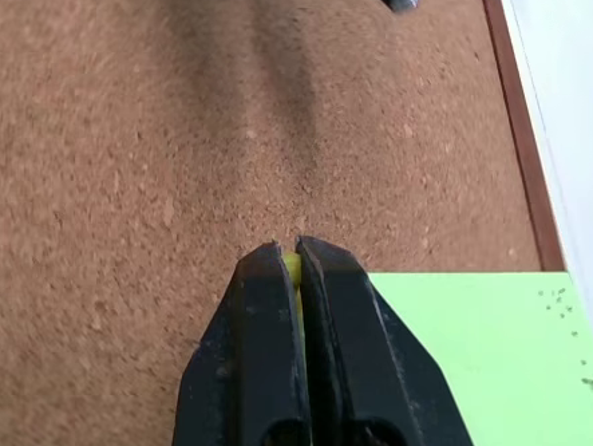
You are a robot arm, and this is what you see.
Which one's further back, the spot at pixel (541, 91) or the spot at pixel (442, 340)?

spot at pixel (541, 91)

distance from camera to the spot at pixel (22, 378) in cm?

11.6

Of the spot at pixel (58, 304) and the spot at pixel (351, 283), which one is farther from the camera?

spot at pixel (58, 304)

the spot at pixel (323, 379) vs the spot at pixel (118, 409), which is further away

spot at pixel (118, 409)

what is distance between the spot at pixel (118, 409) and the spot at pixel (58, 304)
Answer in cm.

3.0

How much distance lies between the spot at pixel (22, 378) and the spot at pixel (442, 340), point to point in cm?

9.3

